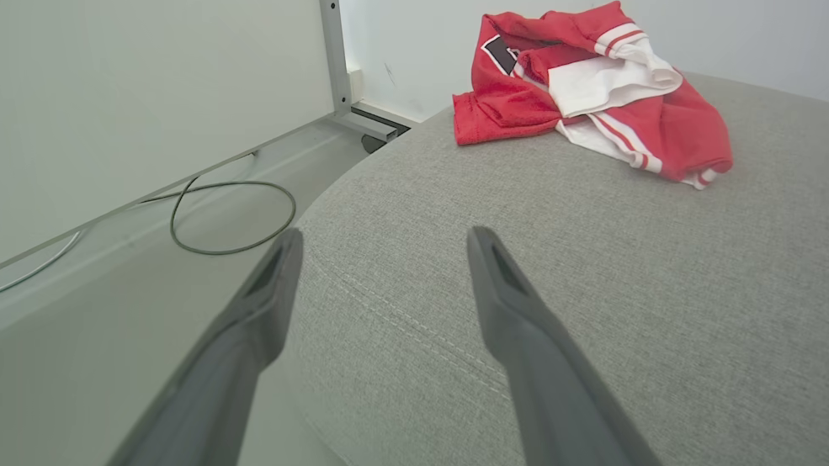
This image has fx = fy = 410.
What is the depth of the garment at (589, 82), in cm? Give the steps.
Real size: about 19.0 cm
Opposite edges: (474, 61), (711, 105)
Apparent size = sqrt((711 - 474)^2 + (105 - 61)^2) = 241 px
Distance = focal length * real size / apparent size = 410 * 19.0 / 241 = 32.3 cm
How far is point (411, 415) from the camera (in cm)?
24.5
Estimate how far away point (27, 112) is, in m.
0.580
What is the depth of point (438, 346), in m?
0.235
